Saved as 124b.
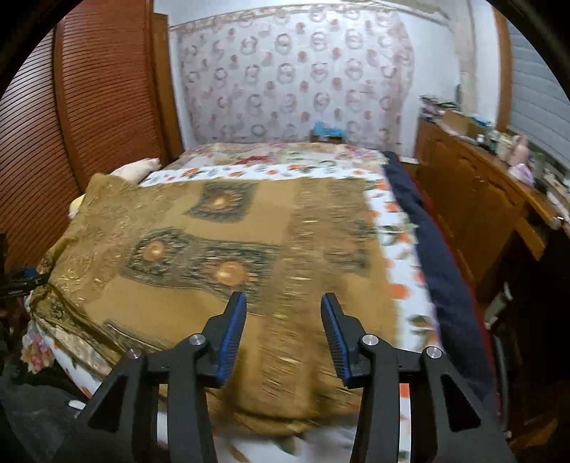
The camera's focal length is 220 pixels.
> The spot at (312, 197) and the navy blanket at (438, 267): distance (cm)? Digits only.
50
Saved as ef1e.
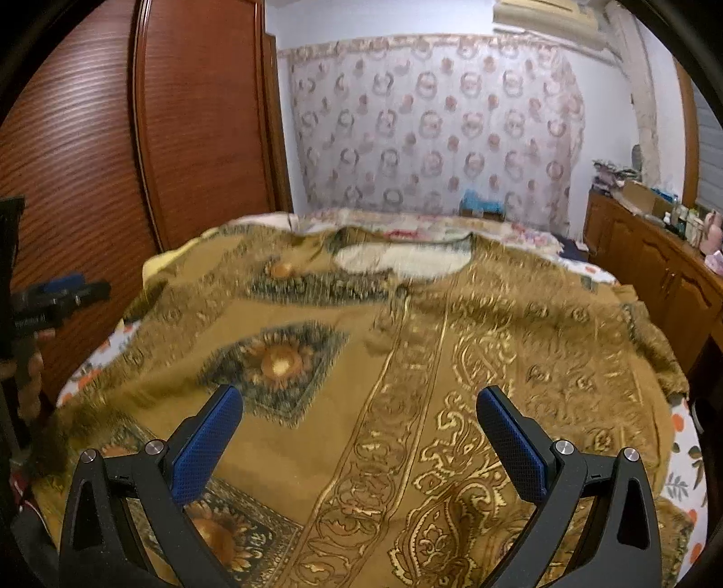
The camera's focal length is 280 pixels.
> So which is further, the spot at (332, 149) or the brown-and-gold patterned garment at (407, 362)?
spot at (332, 149)
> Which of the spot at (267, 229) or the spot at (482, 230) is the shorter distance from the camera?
spot at (267, 229)
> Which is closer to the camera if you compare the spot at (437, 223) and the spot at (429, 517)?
spot at (429, 517)
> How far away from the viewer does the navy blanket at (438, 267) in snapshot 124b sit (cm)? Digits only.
55
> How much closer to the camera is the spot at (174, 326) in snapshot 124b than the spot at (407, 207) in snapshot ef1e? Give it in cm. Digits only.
192
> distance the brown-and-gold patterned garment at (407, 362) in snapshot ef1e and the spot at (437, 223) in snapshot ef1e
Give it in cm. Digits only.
125
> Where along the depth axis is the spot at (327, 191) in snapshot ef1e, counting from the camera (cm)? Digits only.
224
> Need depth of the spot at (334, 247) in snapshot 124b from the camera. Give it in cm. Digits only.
25
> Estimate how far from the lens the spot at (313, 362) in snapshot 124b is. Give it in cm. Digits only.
15
